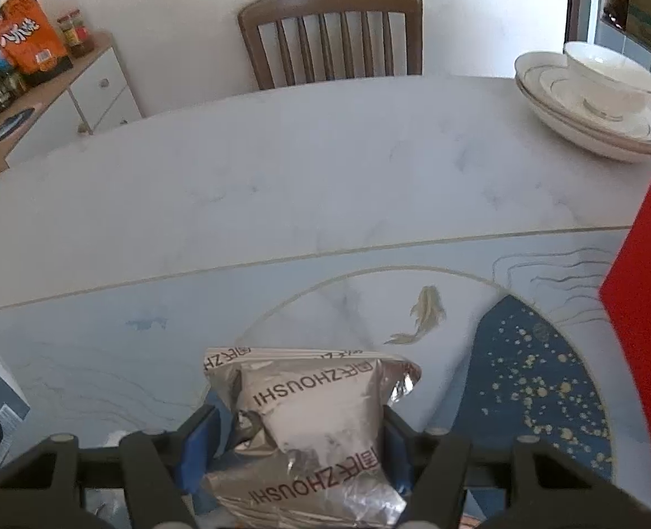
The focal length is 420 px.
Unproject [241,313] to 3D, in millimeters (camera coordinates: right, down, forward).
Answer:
(-56, 33, 275)

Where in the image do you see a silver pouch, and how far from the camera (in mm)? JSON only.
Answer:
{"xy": [312, 432], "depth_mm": 115}

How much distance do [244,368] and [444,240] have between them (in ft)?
0.672

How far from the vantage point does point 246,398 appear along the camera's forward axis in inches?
5.00

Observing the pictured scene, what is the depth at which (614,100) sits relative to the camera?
317 millimetres

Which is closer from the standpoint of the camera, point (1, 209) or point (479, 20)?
point (1, 209)

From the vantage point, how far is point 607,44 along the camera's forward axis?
6.705 ft

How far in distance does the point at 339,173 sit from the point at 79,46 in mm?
954

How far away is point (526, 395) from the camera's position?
212mm

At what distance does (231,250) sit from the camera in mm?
316

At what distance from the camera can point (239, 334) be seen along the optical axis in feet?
0.865

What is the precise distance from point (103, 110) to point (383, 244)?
3.017 ft

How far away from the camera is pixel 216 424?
121 millimetres

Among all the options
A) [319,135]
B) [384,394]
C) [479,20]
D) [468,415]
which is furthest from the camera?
[479,20]

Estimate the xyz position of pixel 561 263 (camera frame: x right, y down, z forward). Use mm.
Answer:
(174, -5, 272)

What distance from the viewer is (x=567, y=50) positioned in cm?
33.7

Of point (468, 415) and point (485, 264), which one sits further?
point (485, 264)

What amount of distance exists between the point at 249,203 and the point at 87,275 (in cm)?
15.7
